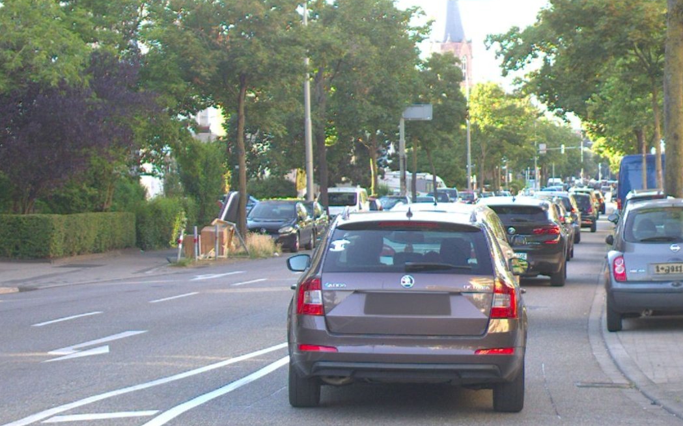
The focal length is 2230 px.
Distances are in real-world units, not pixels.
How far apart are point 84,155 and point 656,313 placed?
29718 mm

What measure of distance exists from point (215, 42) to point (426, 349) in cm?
4337

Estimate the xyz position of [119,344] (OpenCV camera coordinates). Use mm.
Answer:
(-2361, 1390, 23846)

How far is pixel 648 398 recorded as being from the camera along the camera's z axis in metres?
18.3

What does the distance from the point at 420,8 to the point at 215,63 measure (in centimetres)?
2234

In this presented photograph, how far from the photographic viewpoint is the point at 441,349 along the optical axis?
15.1 metres

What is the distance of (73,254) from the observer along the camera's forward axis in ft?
175

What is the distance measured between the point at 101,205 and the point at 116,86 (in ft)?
15.3

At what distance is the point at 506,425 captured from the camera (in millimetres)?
15714

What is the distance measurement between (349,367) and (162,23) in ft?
159

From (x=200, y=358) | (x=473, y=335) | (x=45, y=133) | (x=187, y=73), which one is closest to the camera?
(x=473, y=335)

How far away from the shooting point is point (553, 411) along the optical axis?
55.7 ft

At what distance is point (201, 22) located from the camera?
6192 centimetres

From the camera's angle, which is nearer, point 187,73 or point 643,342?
point 643,342

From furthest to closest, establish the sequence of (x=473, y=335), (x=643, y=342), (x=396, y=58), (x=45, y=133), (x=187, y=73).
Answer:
(x=396, y=58), (x=187, y=73), (x=45, y=133), (x=643, y=342), (x=473, y=335)

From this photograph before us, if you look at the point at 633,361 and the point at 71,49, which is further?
the point at 71,49

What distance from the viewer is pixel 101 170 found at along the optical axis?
175ft

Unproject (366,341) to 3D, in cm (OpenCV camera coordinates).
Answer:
(17, 87, 1522)

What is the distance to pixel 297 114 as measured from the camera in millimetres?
73536

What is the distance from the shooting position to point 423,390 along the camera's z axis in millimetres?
15337

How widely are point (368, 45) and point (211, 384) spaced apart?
5530 cm

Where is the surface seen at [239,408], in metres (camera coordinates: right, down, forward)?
(-0.76, 1.44, 16.57)
